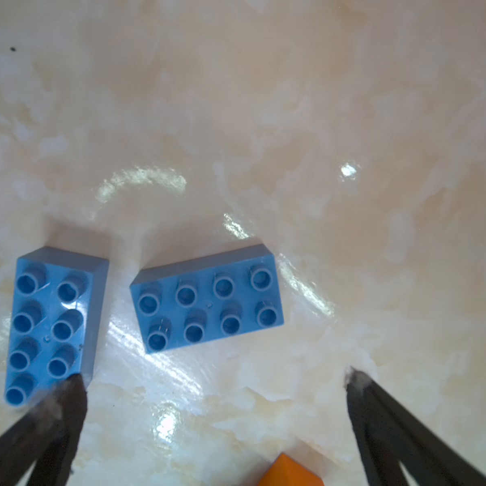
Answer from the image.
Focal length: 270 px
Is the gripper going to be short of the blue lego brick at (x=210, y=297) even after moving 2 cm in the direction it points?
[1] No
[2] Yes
[2] Yes

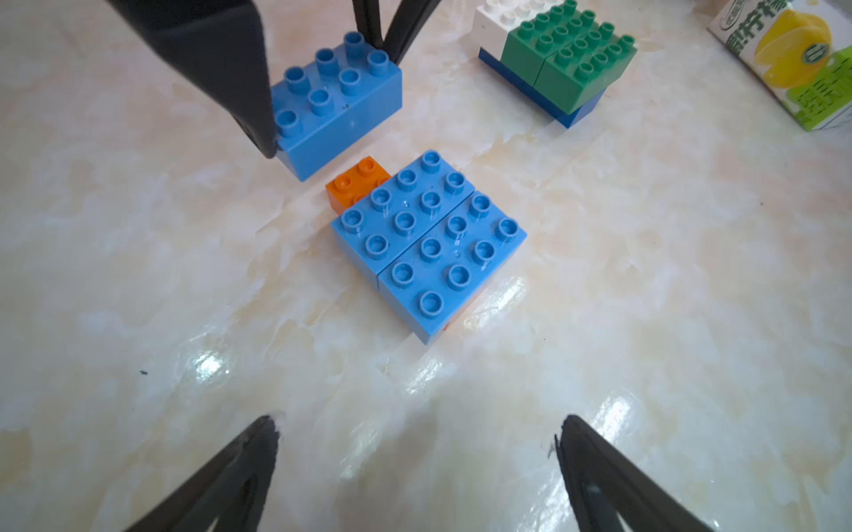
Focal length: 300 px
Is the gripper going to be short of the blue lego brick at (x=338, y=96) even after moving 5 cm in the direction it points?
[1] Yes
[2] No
[1] Yes

